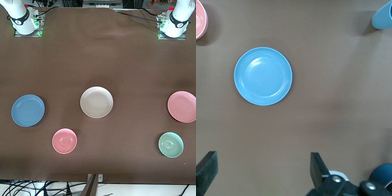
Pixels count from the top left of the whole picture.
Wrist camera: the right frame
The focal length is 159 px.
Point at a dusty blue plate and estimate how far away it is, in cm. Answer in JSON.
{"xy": [263, 76], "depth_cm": 56.0}
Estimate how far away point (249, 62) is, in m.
0.548
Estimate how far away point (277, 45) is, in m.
0.543
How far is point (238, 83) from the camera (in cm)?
55.5
